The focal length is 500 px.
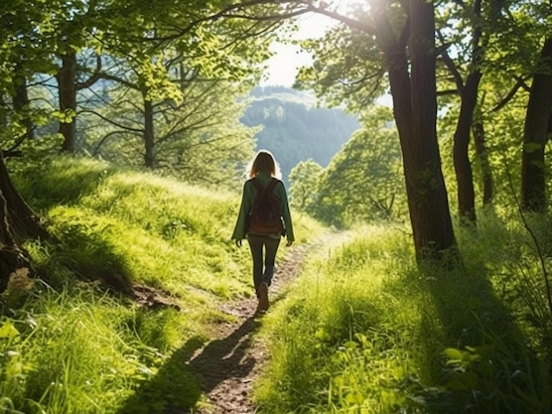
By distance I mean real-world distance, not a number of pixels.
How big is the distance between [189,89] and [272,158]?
51.7 ft

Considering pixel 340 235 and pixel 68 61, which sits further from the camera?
pixel 340 235

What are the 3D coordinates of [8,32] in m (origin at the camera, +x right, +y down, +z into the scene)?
(-3.53, -2.30, 6.47)

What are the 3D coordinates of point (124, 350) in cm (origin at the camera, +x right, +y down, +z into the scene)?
(-133, 127, 434)

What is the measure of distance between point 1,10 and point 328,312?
18.5ft

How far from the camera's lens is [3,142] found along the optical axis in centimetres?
837

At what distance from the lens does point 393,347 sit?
159 inches

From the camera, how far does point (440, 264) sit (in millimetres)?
6289

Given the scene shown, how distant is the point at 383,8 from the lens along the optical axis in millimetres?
6907

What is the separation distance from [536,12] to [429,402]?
28.5 feet

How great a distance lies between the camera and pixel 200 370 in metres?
4.84

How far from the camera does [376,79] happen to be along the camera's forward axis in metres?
10.0

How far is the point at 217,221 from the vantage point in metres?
12.0

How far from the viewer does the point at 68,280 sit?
4.94m

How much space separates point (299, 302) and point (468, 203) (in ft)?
20.9

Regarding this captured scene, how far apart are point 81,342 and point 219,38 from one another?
5.96m

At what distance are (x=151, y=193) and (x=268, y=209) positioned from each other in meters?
5.65

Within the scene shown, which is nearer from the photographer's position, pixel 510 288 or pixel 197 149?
pixel 510 288

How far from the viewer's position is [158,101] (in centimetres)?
2115

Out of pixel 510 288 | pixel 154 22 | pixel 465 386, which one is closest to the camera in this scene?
pixel 465 386

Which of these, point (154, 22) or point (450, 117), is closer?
point (154, 22)

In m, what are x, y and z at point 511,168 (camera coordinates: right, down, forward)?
(6.00, -0.99, 12.73)

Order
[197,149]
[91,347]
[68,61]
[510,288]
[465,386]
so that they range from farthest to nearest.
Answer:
1. [197,149]
2. [68,61]
3. [510,288]
4. [91,347]
5. [465,386]
